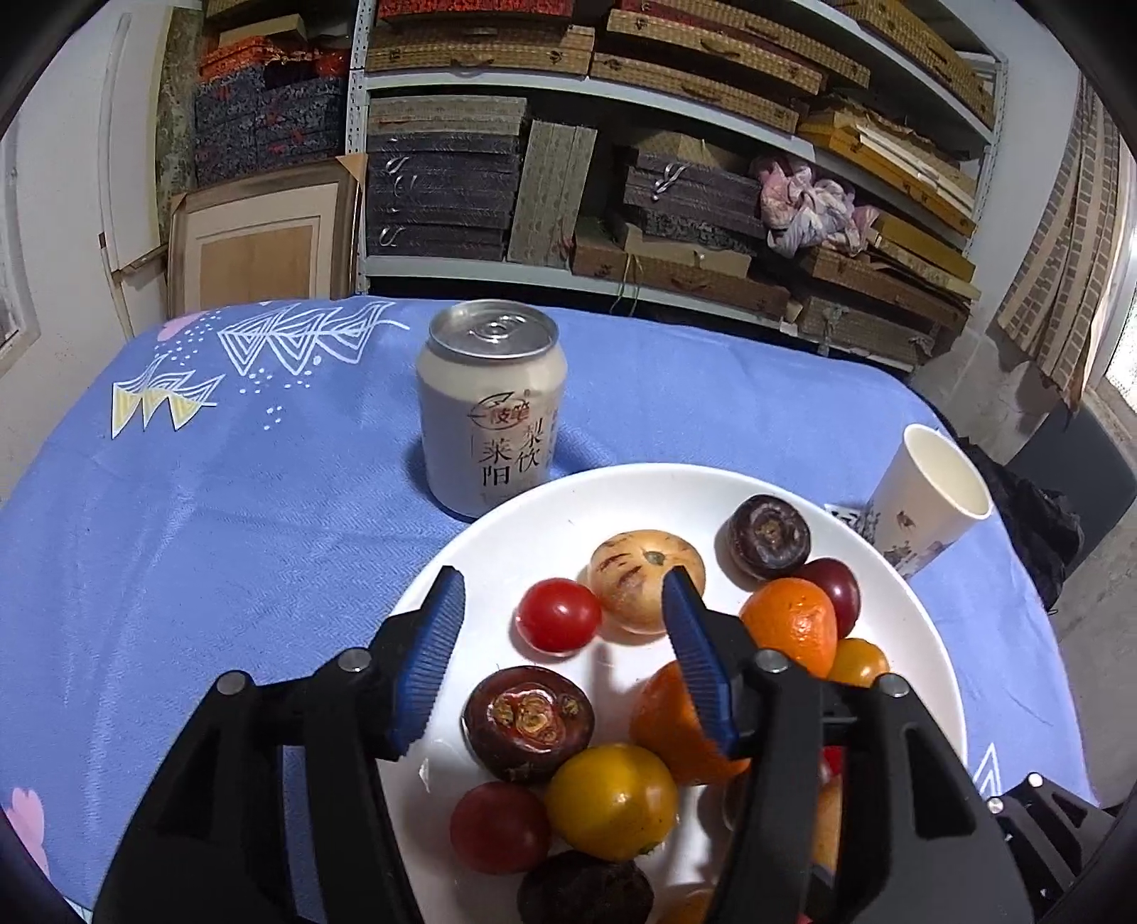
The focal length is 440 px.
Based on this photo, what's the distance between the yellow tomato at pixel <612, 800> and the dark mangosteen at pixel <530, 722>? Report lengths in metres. 0.038 m.
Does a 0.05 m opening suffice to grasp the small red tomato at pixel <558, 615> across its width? Yes.
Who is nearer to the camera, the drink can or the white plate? The drink can.
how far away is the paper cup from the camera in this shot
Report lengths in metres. 0.157 m.
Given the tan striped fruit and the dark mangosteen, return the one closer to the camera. The dark mangosteen.
